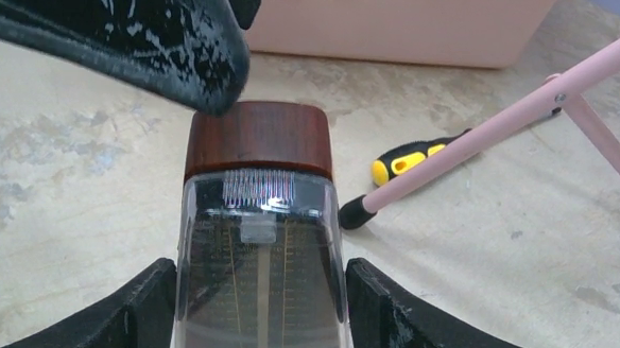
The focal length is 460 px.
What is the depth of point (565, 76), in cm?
22.5
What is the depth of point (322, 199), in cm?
12.5
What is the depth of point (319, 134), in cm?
13.0
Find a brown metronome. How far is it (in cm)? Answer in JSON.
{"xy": [259, 329], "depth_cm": 12.3}
